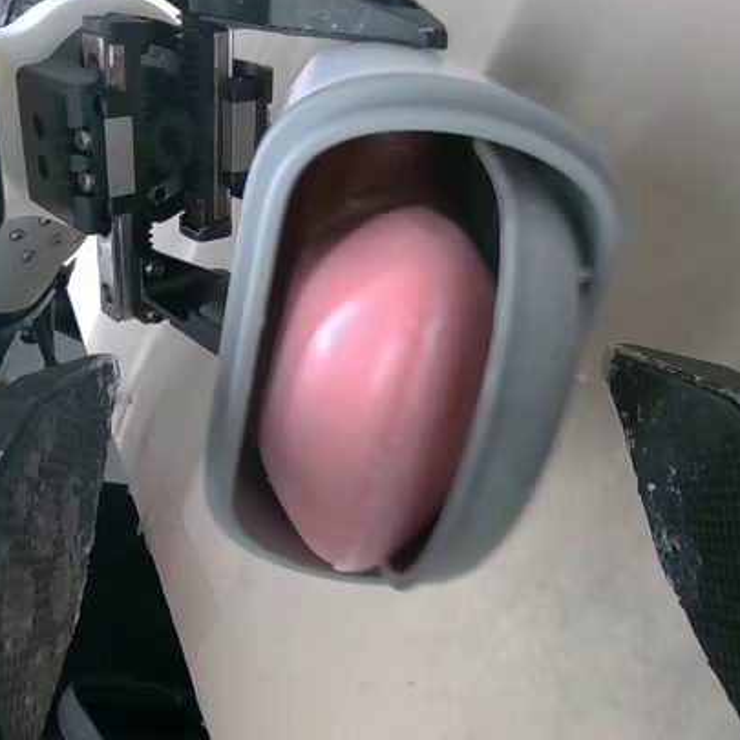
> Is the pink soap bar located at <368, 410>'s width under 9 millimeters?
No
